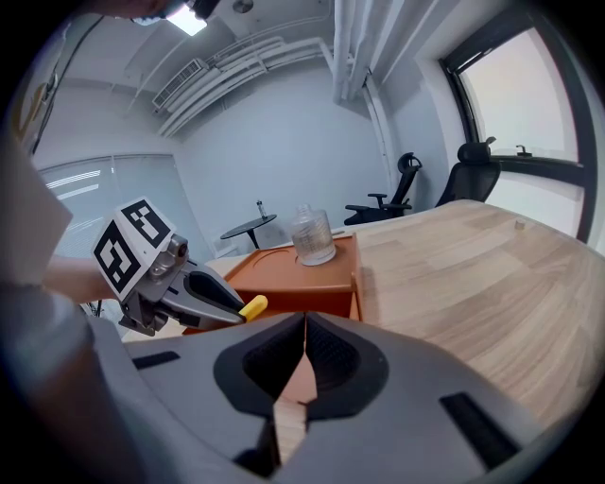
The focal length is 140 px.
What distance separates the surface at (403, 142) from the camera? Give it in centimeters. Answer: around 118.4 centimeters
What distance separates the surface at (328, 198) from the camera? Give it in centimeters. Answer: around 195.8 centimeters
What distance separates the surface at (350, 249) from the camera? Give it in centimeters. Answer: around 23.8 centimeters
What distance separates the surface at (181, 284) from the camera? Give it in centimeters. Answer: around 13.2 centimeters
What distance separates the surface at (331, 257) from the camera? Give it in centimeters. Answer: around 23.0 centimeters
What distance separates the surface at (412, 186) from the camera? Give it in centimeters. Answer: around 129.7 centimeters
